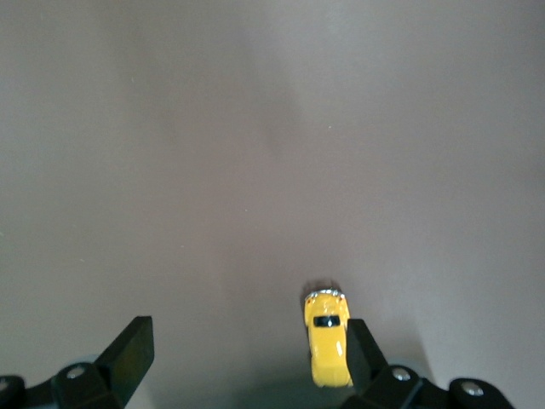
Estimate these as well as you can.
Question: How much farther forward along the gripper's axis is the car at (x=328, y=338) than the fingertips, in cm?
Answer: 15.1 cm.

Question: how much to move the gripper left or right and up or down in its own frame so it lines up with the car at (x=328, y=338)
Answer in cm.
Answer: Right: 6.5 cm, then down: 9.0 cm.

